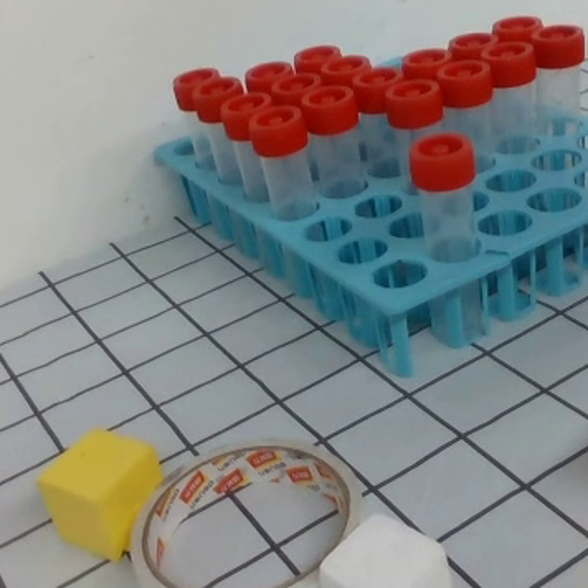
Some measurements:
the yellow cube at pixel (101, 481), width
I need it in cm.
4.1 centimeters
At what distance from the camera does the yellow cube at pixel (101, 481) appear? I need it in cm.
40.0 centimeters
